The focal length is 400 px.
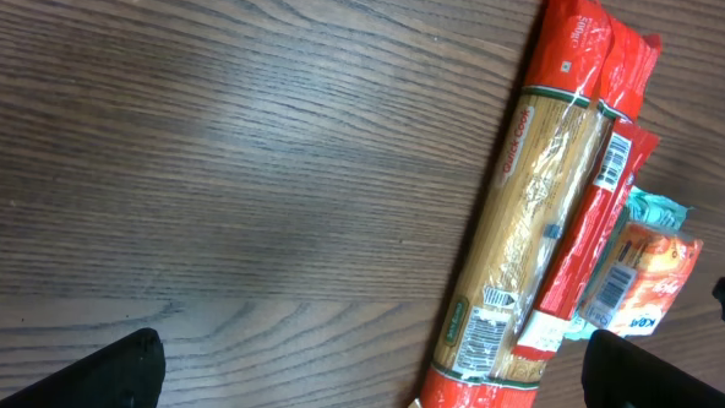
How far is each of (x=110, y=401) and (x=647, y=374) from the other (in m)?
0.103

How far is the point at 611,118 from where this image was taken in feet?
0.762

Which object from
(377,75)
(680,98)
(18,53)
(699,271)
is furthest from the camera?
(699,271)

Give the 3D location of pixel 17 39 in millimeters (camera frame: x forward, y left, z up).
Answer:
(160, 138, 66)

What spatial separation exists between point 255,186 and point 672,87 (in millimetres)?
315

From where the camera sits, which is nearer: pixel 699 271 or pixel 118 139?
pixel 118 139

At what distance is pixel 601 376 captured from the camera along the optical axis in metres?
0.086

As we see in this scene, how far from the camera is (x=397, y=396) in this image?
0.876ft

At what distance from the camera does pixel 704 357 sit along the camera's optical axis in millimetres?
397

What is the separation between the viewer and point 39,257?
178mm

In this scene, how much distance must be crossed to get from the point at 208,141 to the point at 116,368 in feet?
0.435

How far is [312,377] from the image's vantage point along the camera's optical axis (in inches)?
9.50

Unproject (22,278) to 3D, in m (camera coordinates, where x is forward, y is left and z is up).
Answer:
(0.177, 0.152, -0.033)

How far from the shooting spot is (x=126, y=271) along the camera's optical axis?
0.629 ft

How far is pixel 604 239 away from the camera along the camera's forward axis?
244 mm

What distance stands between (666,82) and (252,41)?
0.299 metres

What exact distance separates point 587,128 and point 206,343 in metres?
0.246

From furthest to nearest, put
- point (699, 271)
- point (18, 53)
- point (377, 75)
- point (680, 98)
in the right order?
1. point (699, 271)
2. point (680, 98)
3. point (377, 75)
4. point (18, 53)

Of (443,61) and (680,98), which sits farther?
(680,98)

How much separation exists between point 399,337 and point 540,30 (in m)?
0.213

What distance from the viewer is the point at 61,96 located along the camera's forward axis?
0.169 metres

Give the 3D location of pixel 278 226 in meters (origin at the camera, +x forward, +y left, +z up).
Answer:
(0.214, 0.045, -0.012)

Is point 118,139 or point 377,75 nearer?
point 118,139
